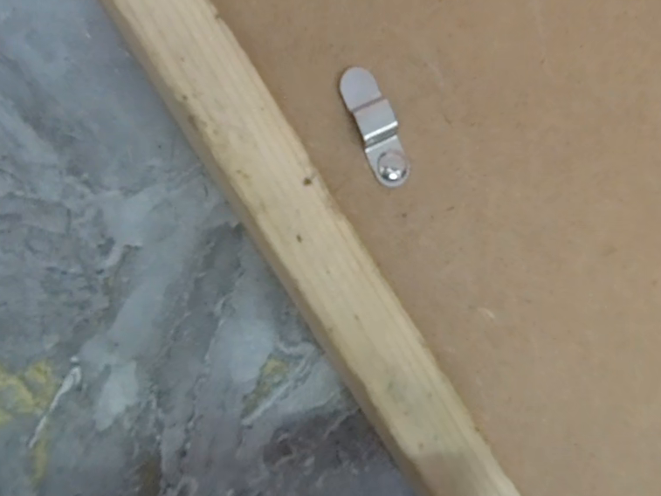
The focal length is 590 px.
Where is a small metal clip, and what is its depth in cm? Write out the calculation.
Location: (375, 120)
Endpoints: (353, 67), (399, 185)
Size in the image = sqrt((399 - 353)^2 + (185 - 67)^2) = 127 px
Actual size ≈ 2.5 cm
Depth = focal length * actual size / size in the image = 590 * 2.5 / 127 = 11.6 cm
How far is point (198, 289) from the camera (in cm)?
11.7
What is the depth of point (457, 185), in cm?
12.8
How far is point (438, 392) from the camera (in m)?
0.111
